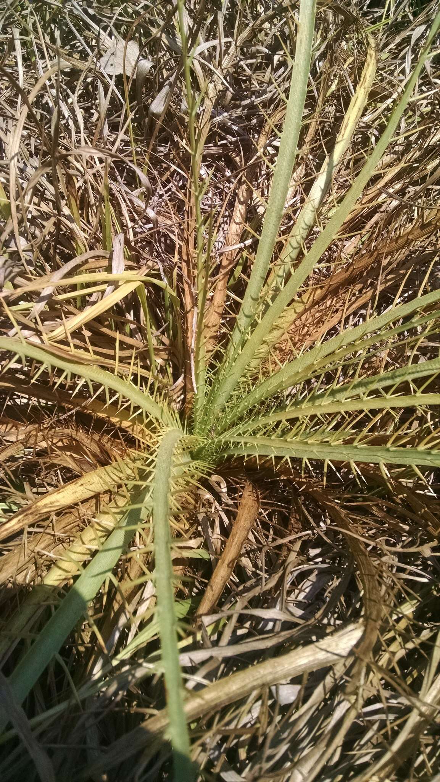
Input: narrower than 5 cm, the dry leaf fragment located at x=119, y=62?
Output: Yes
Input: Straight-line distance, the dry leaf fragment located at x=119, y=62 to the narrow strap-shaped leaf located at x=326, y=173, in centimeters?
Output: 26.1
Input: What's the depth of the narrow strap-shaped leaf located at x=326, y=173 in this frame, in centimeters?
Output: 55.0
